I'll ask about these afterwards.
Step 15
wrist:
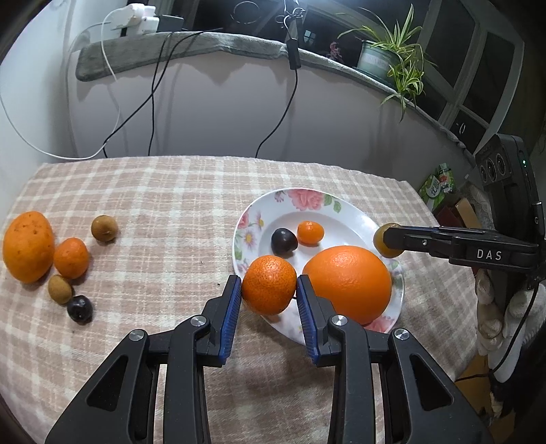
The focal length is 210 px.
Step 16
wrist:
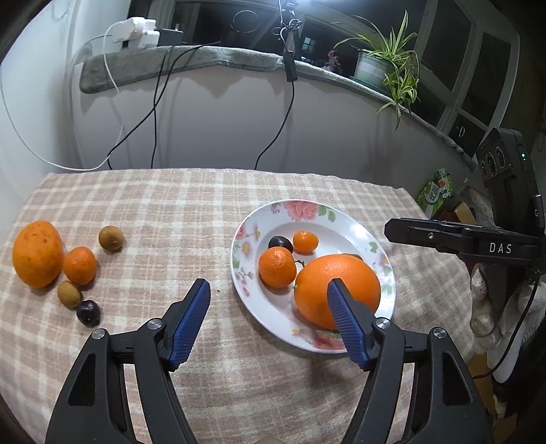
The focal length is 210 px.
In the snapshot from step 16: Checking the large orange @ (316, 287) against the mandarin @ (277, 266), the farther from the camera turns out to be the mandarin.
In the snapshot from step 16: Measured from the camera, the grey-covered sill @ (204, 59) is 28.5 centimetres away.
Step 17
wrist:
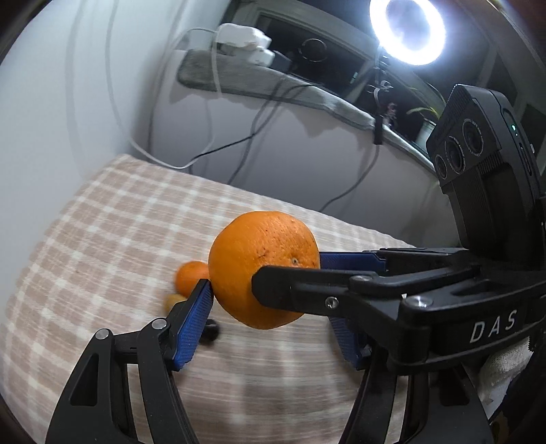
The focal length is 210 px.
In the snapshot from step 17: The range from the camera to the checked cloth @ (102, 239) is 18.4 centimetres.
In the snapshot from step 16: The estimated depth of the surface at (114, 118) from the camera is 31.7 centimetres.
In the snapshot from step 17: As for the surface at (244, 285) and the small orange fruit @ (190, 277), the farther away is the small orange fruit @ (190, 277).
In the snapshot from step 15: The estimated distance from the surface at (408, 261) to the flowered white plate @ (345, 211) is 12.8 centimetres.
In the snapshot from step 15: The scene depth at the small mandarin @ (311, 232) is 21.3 centimetres.
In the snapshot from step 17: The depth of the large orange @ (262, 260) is 10.1 centimetres.
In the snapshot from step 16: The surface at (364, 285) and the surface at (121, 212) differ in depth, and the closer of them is the surface at (364, 285).
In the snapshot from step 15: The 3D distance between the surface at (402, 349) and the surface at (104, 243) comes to 24.2 centimetres.
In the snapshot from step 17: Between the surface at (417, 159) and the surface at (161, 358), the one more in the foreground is the surface at (161, 358).
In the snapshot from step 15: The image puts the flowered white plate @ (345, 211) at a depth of 24.3 centimetres.
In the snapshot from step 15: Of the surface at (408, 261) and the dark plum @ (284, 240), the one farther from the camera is the surface at (408, 261).
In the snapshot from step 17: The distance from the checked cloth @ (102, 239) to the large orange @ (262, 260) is 20.4 centimetres.
